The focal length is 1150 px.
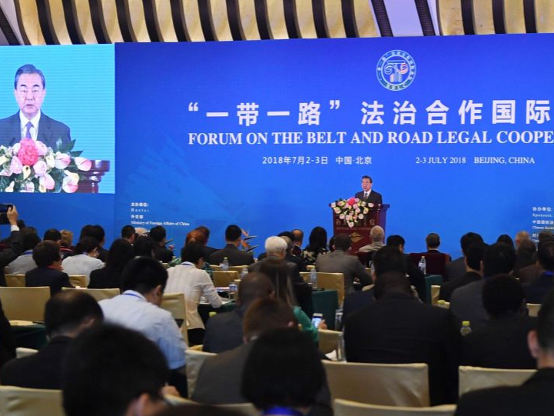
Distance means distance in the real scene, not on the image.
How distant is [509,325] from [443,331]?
298 mm

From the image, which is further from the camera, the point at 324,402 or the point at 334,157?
the point at 334,157

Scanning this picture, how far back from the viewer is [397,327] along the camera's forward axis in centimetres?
513

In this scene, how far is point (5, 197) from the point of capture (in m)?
16.3

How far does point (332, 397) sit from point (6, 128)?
12.5 metres

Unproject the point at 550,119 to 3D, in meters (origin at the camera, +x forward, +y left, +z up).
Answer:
(13.77, -3.31, 1.07)

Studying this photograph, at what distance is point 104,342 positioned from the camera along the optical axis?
2510 millimetres

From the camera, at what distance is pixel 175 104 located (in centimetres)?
1542

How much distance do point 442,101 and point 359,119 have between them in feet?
3.58

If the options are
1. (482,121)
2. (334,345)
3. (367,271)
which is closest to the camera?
(334,345)

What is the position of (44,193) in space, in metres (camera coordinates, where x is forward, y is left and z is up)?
(16.06, 3.14, 0.19)

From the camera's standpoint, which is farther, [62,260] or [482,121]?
[482,121]

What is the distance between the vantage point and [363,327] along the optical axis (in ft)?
17.2

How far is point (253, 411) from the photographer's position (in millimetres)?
3438

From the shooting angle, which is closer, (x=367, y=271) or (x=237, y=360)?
(x=237, y=360)

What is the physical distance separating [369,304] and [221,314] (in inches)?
28.9

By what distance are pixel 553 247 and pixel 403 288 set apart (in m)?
2.09

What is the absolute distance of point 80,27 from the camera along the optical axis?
637 inches

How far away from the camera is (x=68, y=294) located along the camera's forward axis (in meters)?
4.60

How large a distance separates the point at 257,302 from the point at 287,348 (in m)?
1.38

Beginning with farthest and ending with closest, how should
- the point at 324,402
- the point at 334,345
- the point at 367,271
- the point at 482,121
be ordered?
the point at 482,121 > the point at 367,271 > the point at 334,345 > the point at 324,402

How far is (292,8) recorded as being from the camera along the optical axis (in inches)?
589

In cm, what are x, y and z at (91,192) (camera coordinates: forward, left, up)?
(1584, 247, 20)
